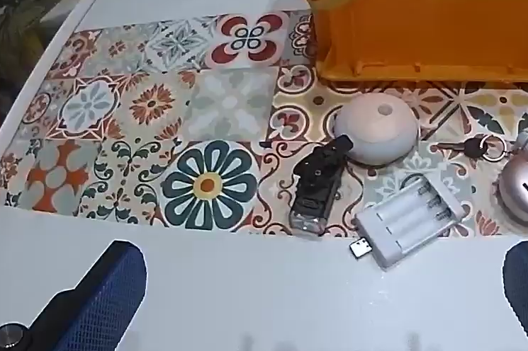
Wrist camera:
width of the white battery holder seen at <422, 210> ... 5 cm
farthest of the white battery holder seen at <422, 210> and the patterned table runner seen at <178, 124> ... the patterned table runner
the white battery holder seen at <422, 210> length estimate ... 9 cm
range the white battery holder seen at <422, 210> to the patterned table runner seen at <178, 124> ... 25 cm
